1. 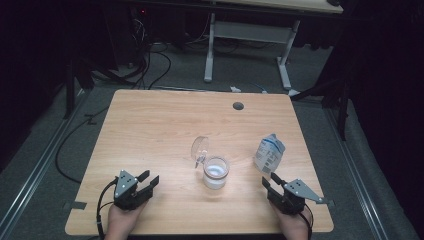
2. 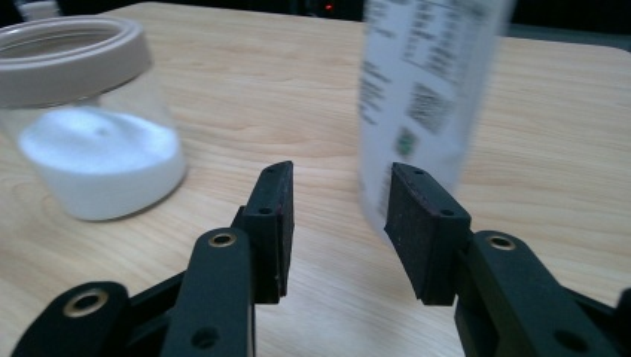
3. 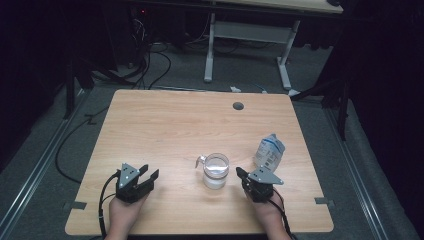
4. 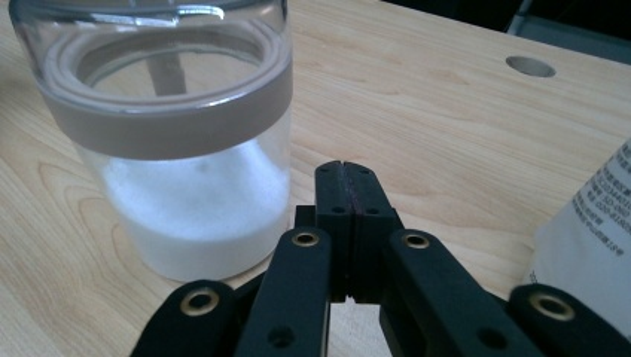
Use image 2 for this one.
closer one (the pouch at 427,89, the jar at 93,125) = the pouch
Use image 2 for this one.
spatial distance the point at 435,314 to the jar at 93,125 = 18.0 cm
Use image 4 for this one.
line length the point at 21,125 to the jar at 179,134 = 20.9 cm
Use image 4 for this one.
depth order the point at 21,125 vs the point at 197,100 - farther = the point at 21,125
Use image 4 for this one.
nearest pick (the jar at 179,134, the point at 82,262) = the jar at 179,134
